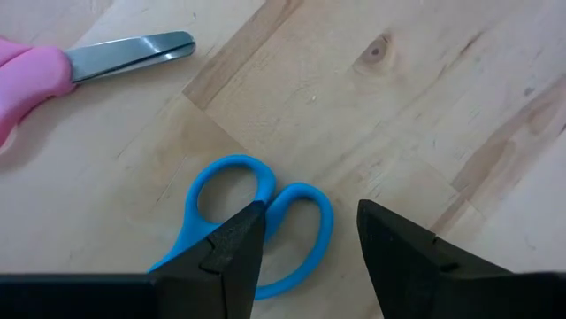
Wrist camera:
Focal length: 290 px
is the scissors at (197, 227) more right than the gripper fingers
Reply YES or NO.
NO
